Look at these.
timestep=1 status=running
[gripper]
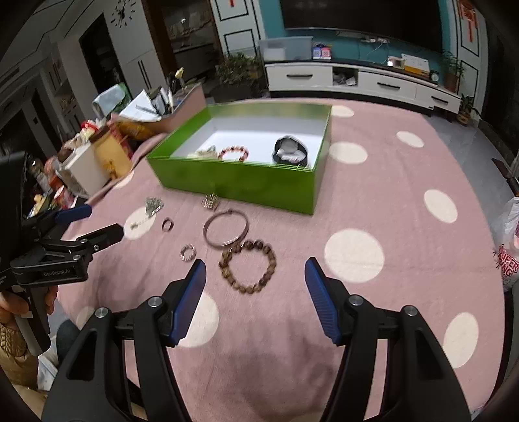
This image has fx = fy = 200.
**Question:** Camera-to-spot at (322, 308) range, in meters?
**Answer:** about 0.084 metres

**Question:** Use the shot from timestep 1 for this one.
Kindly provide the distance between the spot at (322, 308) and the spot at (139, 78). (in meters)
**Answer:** about 3.294 metres

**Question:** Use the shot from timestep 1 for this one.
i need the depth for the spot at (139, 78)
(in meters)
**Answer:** about 2.062 metres

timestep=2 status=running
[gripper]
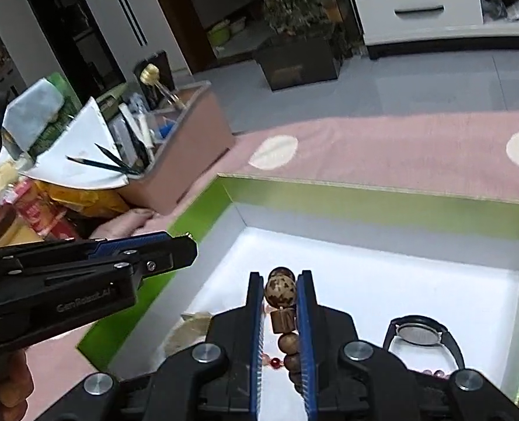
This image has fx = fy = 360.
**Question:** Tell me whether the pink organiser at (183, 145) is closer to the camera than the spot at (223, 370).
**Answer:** no

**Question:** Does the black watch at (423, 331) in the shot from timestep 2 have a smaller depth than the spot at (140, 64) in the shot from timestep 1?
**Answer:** yes

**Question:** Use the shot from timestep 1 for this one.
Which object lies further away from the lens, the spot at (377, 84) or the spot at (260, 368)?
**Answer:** the spot at (377, 84)

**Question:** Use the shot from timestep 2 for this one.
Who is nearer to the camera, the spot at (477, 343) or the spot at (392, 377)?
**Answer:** the spot at (392, 377)

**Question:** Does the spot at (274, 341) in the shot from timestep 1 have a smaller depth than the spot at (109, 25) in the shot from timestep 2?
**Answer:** yes

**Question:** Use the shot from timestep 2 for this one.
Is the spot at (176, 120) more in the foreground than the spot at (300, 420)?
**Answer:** no

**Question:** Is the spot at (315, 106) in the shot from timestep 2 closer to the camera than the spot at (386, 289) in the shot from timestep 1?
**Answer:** no

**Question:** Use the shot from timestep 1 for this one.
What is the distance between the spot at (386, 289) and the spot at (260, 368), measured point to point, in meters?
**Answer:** about 0.151 metres

